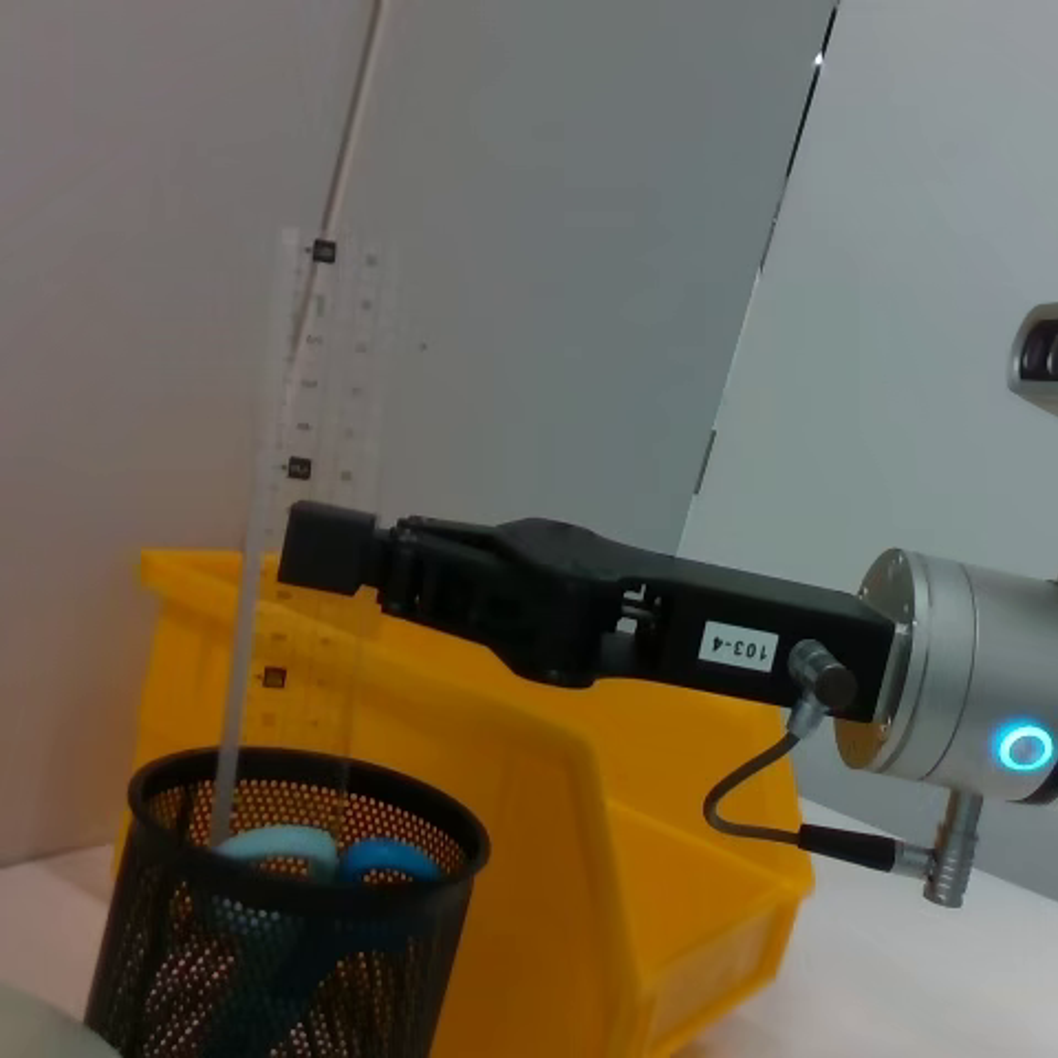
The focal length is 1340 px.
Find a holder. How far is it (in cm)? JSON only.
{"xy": [283, 904], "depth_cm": 27.6}
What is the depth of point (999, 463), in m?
0.841
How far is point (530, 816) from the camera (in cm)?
38.6
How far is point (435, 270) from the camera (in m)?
0.573
